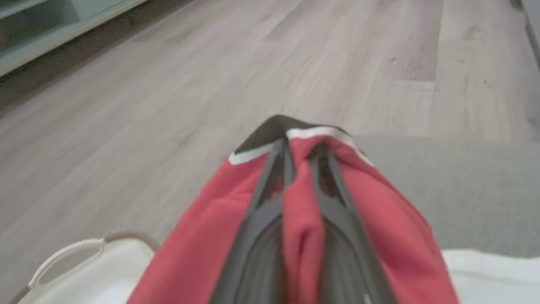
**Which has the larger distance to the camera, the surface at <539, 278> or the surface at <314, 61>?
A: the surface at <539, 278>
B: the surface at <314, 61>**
B

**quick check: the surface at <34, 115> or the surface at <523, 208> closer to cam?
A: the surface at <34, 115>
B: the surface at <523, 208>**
B

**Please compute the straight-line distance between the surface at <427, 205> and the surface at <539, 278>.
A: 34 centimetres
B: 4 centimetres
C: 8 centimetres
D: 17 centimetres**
C

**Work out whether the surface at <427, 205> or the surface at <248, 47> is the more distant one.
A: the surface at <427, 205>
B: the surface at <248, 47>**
B

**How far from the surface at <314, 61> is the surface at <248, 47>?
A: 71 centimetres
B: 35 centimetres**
B

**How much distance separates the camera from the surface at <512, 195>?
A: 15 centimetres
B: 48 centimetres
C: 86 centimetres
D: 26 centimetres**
D

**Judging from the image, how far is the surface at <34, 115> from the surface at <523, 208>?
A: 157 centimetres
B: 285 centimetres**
A

